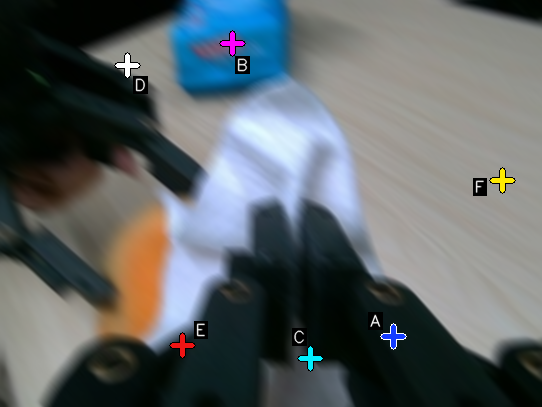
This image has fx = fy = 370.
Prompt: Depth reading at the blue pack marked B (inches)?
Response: 14 in

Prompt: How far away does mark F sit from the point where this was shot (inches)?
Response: 11 in

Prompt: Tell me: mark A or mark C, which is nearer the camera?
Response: mark A

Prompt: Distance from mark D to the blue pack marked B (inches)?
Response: 7 in

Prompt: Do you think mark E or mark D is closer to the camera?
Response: mark E

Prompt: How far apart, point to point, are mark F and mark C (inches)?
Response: 10 in

